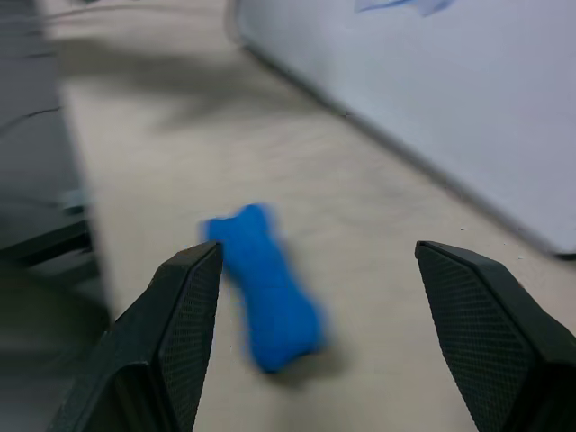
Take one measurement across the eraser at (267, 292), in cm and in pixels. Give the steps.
Physical size ≈ 7.0 cm
Edges: (236, 213), (294, 358)
Size in the image = √((294 − 236)² + (358 − 213)²) = 156 px
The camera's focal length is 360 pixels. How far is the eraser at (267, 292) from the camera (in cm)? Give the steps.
Distance from the camera = focal length × physical size ÷ size in the image = 360 × 7.0 ÷ 156 = 16.2 cm
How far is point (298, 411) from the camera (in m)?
0.130
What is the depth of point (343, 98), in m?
0.247
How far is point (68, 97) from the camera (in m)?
0.247
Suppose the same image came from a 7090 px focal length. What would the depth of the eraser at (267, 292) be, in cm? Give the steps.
Distance from the camera = focal length × physical size ÷ size in the image = 7090 × 7.0 ÷ 156 = 318.1 cm
